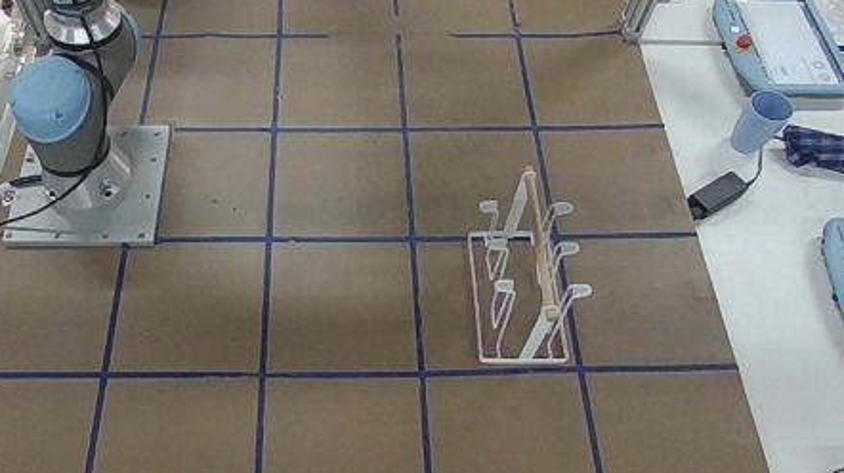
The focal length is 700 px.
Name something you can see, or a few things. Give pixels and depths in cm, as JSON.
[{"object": "blue plaid folded umbrella", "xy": [804, 145], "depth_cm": 132.9}, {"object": "blue cup on desk", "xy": [768, 111], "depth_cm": 131.1}, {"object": "white wire cup rack", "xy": [520, 306], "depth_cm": 111.4}, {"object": "black power adapter", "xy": [707, 199], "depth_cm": 128.5}]
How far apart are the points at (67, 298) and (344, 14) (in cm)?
79.8
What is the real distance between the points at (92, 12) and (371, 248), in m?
0.56
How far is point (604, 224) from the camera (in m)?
1.19
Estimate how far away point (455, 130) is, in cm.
129.9
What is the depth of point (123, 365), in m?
1.07
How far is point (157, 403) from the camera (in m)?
1.04
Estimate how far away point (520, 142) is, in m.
1.28
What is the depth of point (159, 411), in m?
1.04
